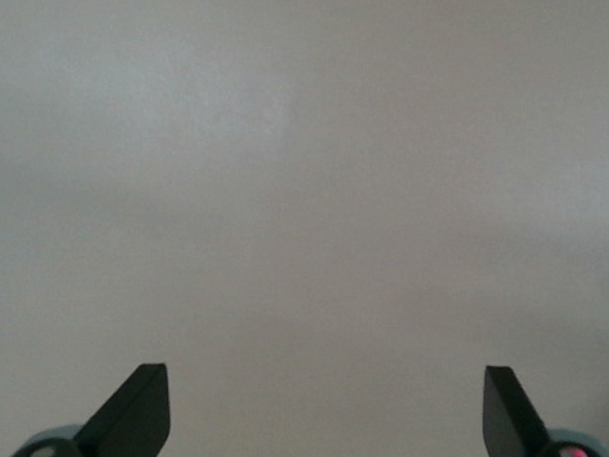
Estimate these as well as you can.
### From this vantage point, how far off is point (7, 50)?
21.9in

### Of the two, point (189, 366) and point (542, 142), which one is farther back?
point (189, 366)

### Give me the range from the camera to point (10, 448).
23.9in

